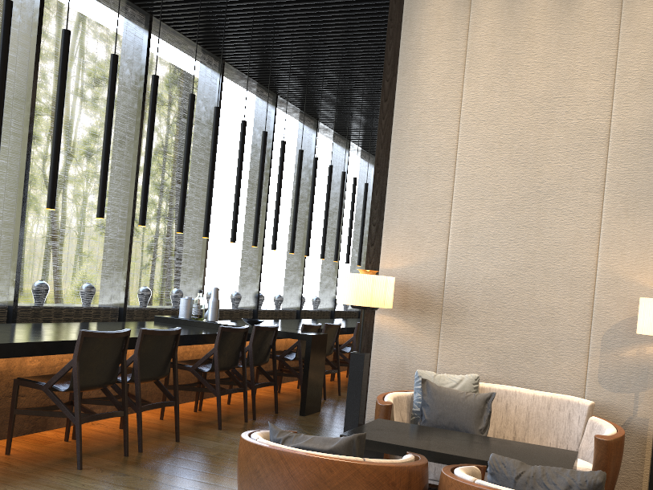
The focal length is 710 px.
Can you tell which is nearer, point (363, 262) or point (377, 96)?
point (377, 96)

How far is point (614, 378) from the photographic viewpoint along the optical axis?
4.38 metres

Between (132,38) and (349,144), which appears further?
(349,144)

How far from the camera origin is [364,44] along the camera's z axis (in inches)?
320

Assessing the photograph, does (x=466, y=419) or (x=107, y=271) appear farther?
(x=107, y=271)

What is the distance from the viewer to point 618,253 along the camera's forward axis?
4450 millimetres

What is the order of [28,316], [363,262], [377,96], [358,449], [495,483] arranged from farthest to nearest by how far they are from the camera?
1. [363,262]
2. [377,96]
3. [28,316]
4. [358,449]
5. [495,483]

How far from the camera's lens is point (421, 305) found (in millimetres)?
4904

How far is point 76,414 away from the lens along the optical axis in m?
4.16

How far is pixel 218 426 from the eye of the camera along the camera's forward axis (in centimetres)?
558

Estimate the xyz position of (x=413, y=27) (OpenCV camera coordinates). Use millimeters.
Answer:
(609, -1520, 5111)

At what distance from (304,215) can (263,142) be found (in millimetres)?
4018

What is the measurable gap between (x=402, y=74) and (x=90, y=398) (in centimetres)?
316

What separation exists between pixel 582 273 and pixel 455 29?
6.15 ft

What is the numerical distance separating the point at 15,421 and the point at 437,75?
3.73 meters

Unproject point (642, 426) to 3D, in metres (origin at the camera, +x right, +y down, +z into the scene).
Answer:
(1.93, 1.11, 4.30)

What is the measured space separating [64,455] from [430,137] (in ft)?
10.5

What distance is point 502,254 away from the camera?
15.5 feet

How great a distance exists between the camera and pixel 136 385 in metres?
4.70

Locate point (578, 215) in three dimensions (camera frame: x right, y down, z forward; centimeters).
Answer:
(161, -18, 456)

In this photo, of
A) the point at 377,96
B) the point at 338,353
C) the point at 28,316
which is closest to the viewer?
the point at 28,316

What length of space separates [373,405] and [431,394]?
30.1 inches

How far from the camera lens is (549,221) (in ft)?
15.2
